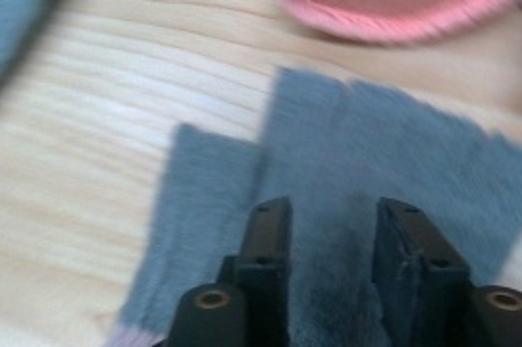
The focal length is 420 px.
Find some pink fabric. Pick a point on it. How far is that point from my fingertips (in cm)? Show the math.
Where the fingertips would meet: pixel (325, 239), depth ≈ 11.2 cm
Pink fabric: pixel (365, 12), depth ≈ 14.3 cm
Ahead = object depth − fingertip depth = 14.3 − 11.2 = 3.1 cm
Right of the fingertips ≈ 1.6 cm
Down from the fingertips ≈ -7.6 cm
Distance = √(ahead² + right² + down²) = √(3.1² + 1.6² + (-7.6)²) = 8.4 cm
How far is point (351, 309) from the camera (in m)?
0.10
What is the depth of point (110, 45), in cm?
16.7
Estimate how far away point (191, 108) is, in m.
0.15
